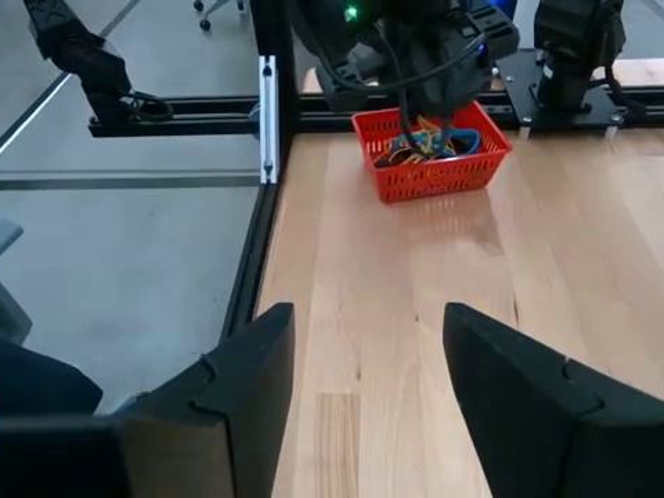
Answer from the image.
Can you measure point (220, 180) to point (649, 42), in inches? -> Estimated: 98.0 inches.
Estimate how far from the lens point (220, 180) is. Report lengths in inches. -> It's 74.5 inches away.
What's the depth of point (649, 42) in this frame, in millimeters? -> Roughly 2494 millimeters from the viewpoint.
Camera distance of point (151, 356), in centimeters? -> I'd estimate 134.1 centimeters.
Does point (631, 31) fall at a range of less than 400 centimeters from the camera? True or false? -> True.
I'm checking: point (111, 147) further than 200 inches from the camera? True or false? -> False.
